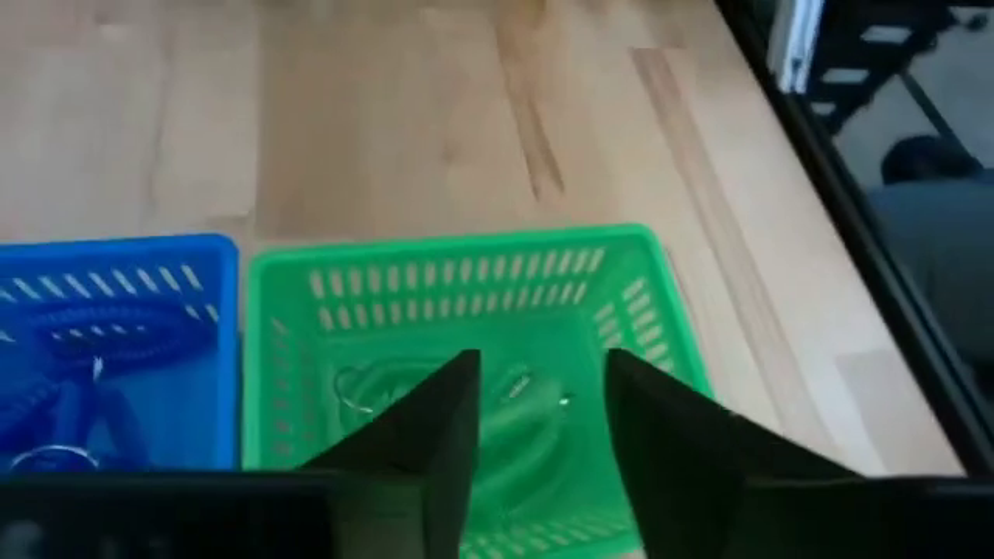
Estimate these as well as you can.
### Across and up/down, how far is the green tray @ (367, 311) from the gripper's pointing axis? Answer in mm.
left: 65mm / down: 25mm

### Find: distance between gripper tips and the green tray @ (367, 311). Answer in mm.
roughly 116mm

